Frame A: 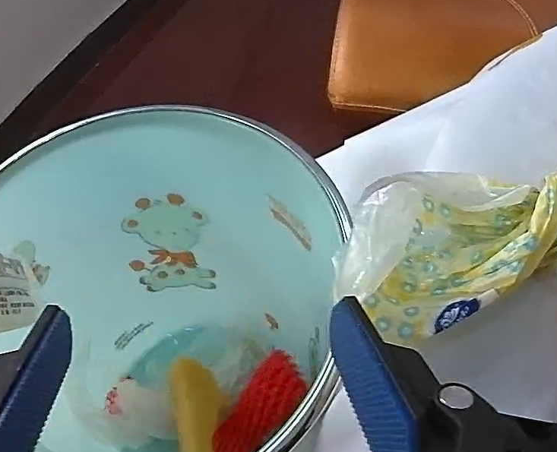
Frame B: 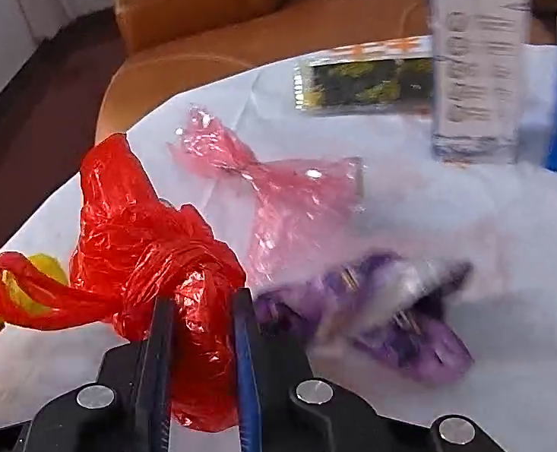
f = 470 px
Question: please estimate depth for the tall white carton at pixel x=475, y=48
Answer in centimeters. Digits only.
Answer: 22.5

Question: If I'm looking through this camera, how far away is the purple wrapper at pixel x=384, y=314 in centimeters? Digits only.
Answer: 17.7

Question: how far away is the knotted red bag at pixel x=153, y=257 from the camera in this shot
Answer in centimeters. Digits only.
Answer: 12.6

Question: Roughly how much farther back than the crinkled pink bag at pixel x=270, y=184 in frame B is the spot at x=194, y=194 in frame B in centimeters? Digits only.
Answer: 4.7

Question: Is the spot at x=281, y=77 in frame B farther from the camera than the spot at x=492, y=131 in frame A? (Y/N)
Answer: Y

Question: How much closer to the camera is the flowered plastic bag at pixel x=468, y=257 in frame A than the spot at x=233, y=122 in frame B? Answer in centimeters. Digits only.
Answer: 19.6

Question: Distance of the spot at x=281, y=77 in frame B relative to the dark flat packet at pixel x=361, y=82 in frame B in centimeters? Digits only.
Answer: 7.2

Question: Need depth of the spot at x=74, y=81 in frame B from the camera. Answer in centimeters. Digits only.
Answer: 203.4

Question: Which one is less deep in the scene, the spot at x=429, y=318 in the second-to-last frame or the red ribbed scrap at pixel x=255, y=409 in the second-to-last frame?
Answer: spot at x=429, y=318 in the second-to-last frame

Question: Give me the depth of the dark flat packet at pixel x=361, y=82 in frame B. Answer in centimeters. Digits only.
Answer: 32.0

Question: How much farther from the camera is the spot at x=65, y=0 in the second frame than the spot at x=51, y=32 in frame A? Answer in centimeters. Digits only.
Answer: 100.2

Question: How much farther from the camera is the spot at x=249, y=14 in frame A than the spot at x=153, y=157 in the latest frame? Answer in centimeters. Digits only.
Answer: 126.9

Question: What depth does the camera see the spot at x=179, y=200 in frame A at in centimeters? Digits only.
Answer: 30.7

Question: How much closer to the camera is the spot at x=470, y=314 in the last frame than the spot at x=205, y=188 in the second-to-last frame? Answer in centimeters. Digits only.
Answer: 8.7

